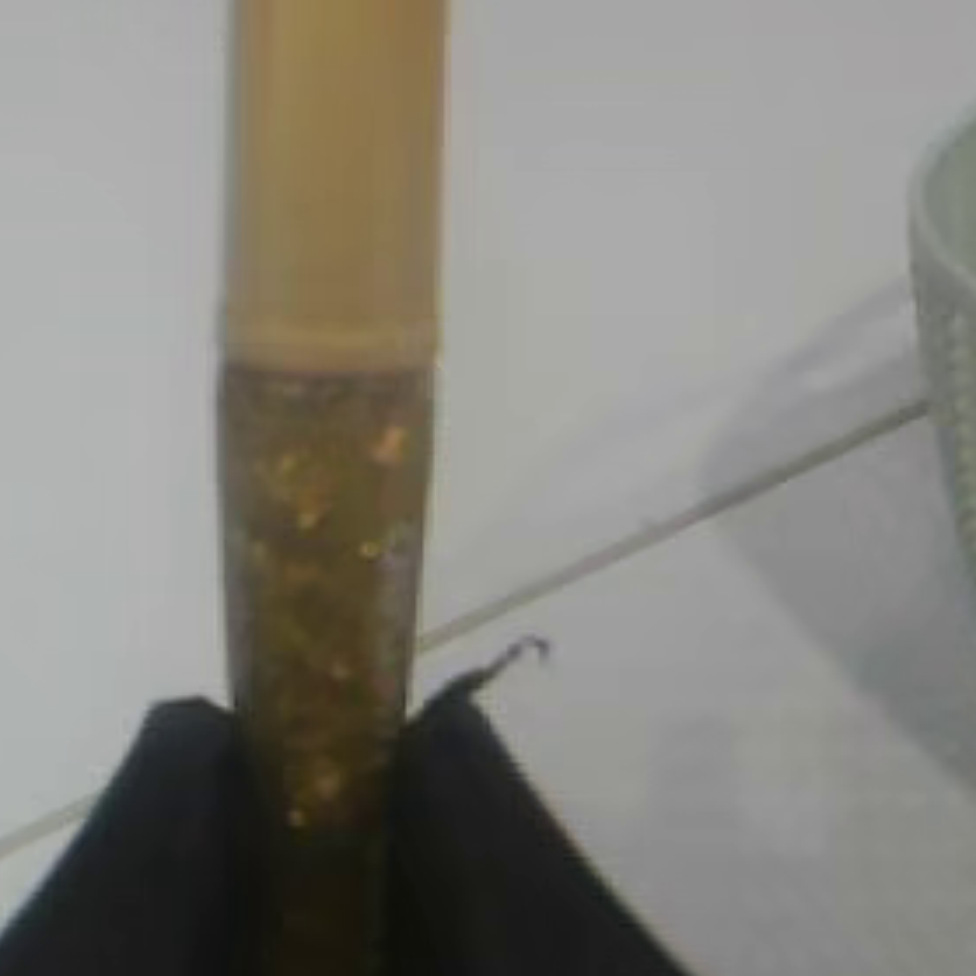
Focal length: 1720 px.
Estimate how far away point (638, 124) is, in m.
0.461
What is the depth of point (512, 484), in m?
0.362
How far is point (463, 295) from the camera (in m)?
0.418
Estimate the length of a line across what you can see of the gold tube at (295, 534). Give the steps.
Actual size ≈ 1.2 cm
Edges: (227, 532), (423, 539)
Size in pixels = sqrt((423 - 227)^2 + (539 - 532)^2) = 196 px
